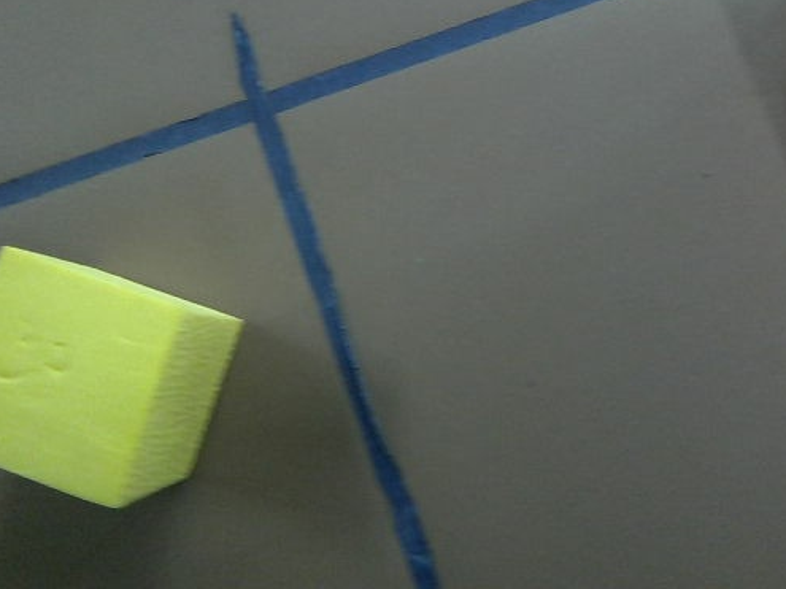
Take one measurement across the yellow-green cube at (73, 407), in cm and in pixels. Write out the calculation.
Actual size: about 6.1 cm
Opposite edges: (46, 485), (120, 277)
Size in the image = sqrt((120 - 46)^2 + (485 - 277)^2) = 221 px
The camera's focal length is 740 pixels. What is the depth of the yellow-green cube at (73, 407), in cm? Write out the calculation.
Distance = focal length * actual size / size in the image = 740 * 6.1 / 221 = 20.4 cm
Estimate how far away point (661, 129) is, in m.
0.289
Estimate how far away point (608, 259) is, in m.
0.280
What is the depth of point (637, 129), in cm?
28.9
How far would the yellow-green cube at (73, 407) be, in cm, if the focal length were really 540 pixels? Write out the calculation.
Distance = focal length * actual size / size in the image = 540 * 6.1 / 221 = 14.9 cm
